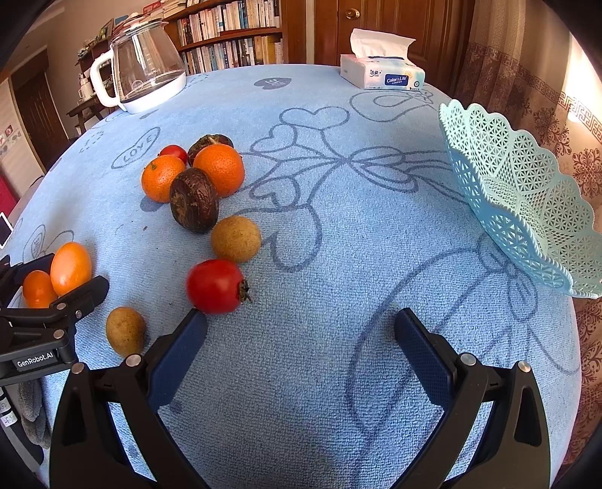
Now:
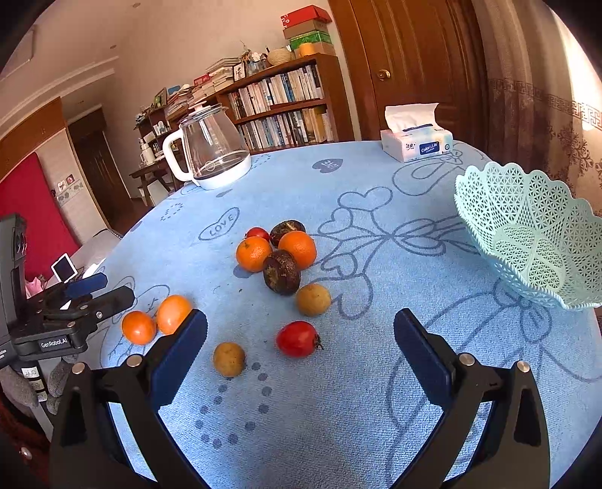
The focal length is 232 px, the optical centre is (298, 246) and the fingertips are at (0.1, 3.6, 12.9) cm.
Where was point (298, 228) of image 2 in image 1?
[223, 143]
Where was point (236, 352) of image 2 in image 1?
[131, 324]
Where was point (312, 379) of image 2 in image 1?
[236, 363]
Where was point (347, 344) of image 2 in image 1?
[285, 310]
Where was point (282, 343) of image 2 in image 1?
[191, 303]
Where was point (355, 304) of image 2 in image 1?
[296, 248]
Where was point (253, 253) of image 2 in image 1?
[161, 176]
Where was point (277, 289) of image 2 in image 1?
[187, 224]
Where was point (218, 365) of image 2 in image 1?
[110, 343]
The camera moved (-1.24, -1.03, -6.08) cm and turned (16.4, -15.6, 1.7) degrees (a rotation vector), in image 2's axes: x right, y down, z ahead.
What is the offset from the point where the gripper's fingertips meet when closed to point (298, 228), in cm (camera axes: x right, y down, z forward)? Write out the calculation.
Match in image 1: (223, 143)
Lens distortion: too large to triangulate
Depth ≈ 26.1 cm
Right of the camera = (x - centre x) × depth / focal length = (298 - 298) × 26.1 / 232 = 0.0 cm
Down from the camera = (y - centre y) × depth / focal length = (228 - 246) × 26.1 / 232 = -2.0 cm
From the fingertips = (right, down, depth) - fingertips = (0.0, -2.0, 26.1) - (0.1, 3.6, 12.9) = (-0.1, -5.6, 13.2) cm
Is that point where the fingertips would close? no
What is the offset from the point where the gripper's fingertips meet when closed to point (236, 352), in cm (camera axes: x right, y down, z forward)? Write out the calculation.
Match in image 1: (131, 324)
Lens distortion: noticeable, but triangulation still works here
With the camera's turn undone = (131, 324) rotated by (-16.4, 15.6, -1.7) degrees = (200, 393)
Disparity in y = 393 - 352 = 41 px
Pixels from centre = 393 - 246 = 147 px
Depth = (focal length × move down - pixels from centre × move ahead) / disparity = (232 × (-1.03) - 147 × (-6.08)) / 41 = (-238.96 - (-893.76)) / 41 = 654.8 / 41 = 16.0 cm
Right of the camera ≈ -4.8 cm
Down from the camera ≈ 8.1 cm
From the fingertips = (right, down, depth) - fingertips = (-4.8, 8.1, 16.0) - (0.1, 3.6, 12.9) = (-4.9, 4.5, 3.1) cm
Is that point where the fingertips would close? no
